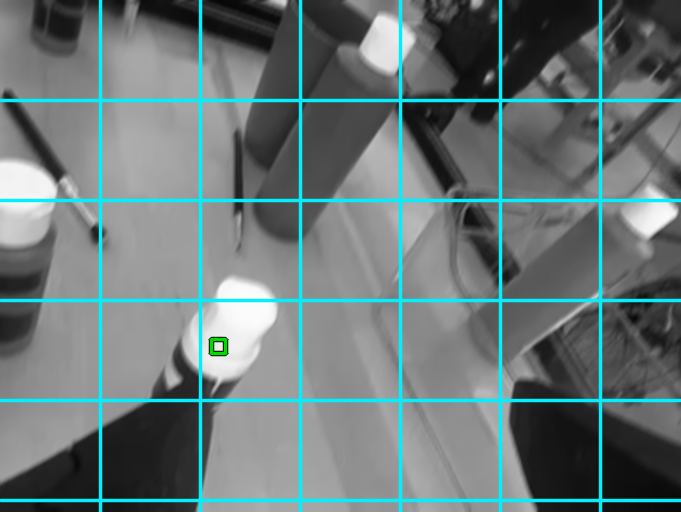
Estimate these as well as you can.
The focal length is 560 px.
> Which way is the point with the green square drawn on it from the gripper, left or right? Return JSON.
{"estimate": "left"}
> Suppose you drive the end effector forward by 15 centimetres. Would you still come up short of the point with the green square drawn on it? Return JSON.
{"estimate": false}
